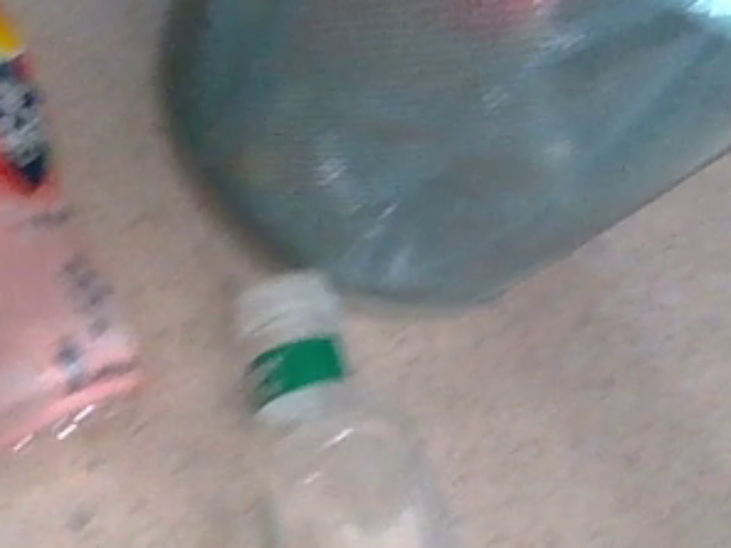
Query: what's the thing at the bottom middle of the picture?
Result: it's a clear plastic bottle.
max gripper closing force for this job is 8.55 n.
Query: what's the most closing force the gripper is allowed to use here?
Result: the gripper can use up to 8.55 n of closing force.
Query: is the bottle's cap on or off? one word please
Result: on
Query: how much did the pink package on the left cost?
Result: can't tell from the photo.
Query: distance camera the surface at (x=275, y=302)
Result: approximately 14.5 inches
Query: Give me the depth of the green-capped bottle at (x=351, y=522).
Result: approximately 12.9 inches
